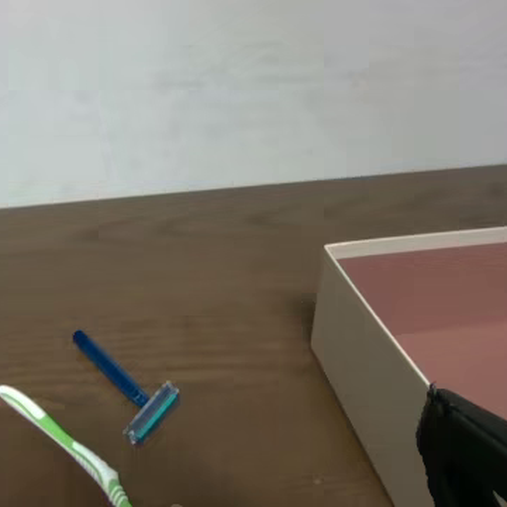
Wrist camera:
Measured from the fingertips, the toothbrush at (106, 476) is 19.3 cm away.
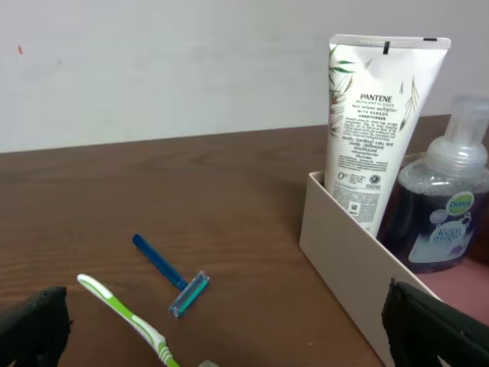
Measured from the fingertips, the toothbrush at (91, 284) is 25.0 cm away.
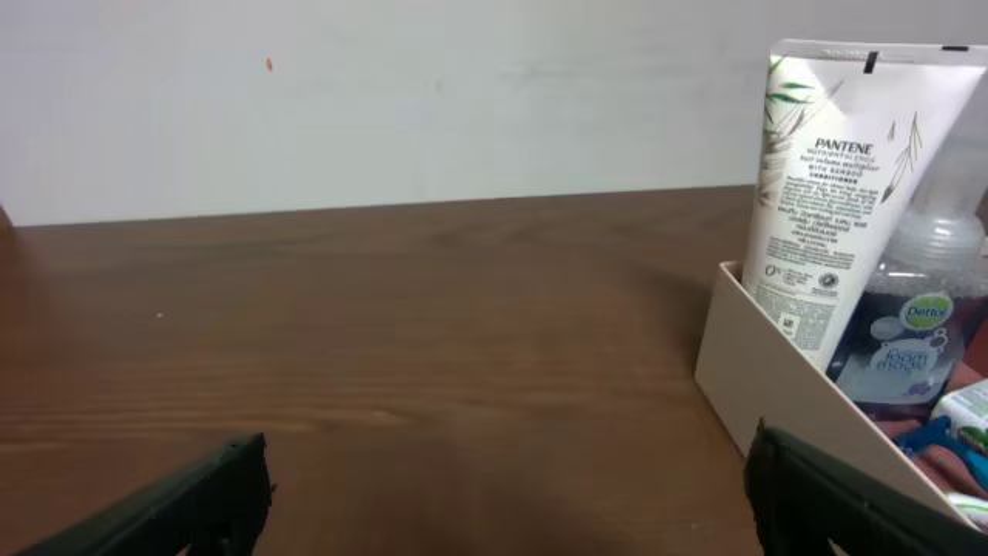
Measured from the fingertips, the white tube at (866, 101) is 22.2 cm away.
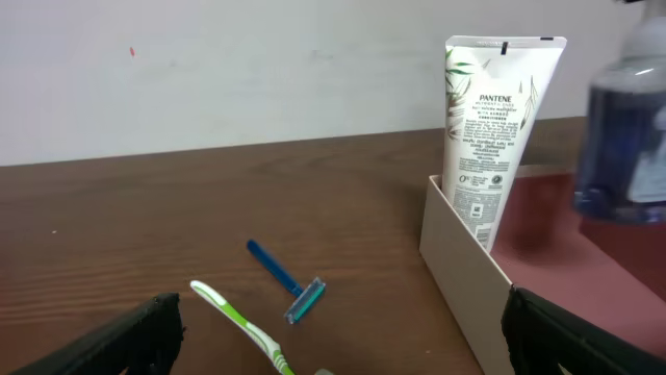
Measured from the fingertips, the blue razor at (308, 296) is 21.8 cm away.
